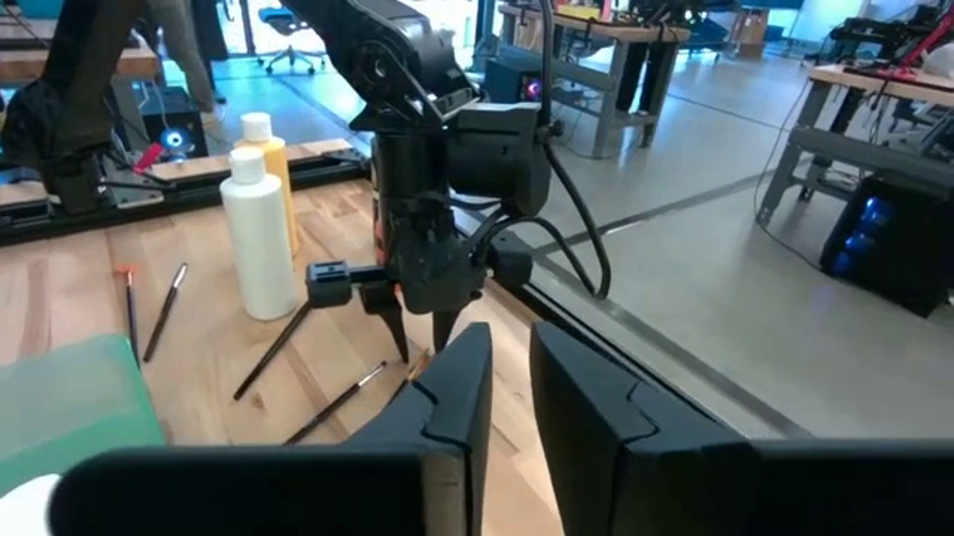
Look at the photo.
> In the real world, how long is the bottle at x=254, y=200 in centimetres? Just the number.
16.5
